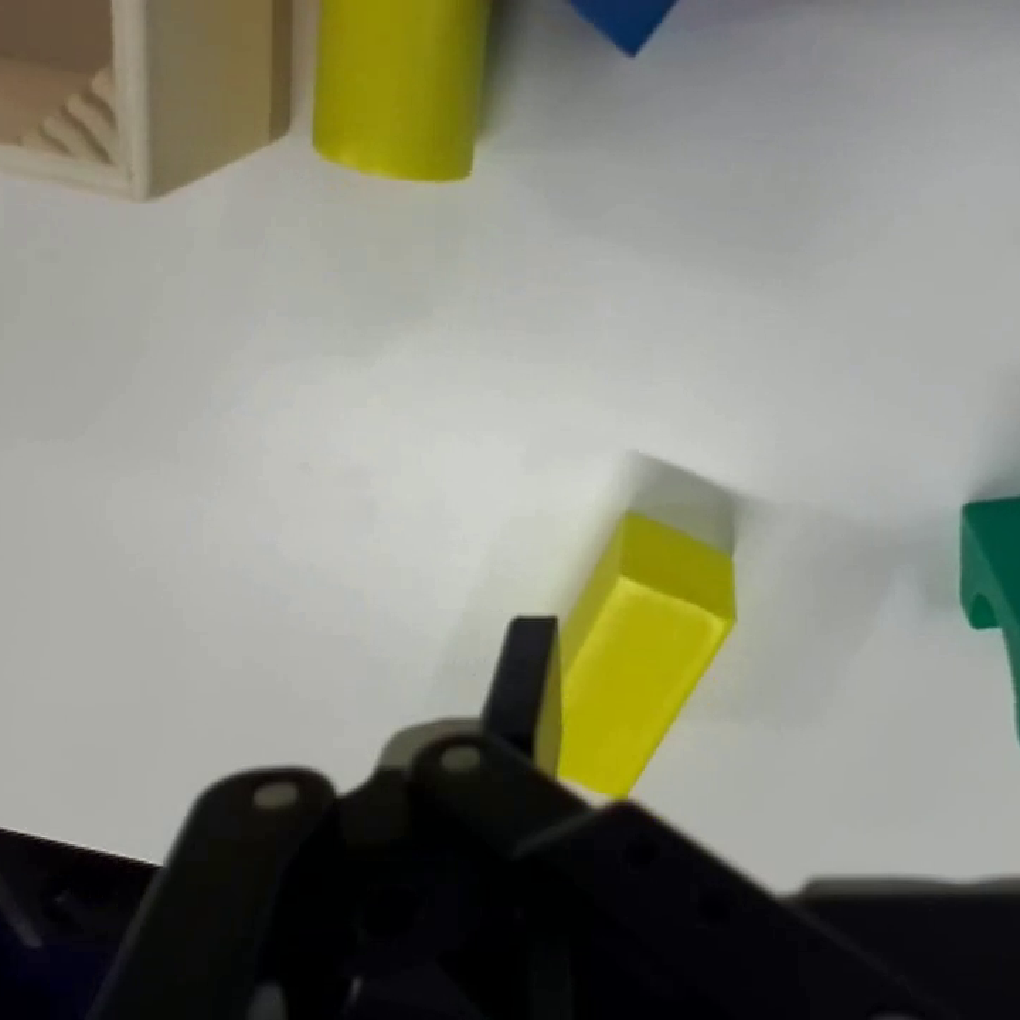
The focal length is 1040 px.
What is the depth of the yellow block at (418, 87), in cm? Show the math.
Physical size: about 2.8 cm
Edges: (316, 79), (480, 92)
Size in pixels = sqrt((480 - 316)^2 + (92 - 79)^2) = 165 px
Distance = focal length * physical size / size in pixels = 1040 * 2.8 / 165 = 17.6 cm
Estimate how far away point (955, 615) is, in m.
0.259
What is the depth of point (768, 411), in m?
0.234
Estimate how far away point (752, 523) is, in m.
0.249
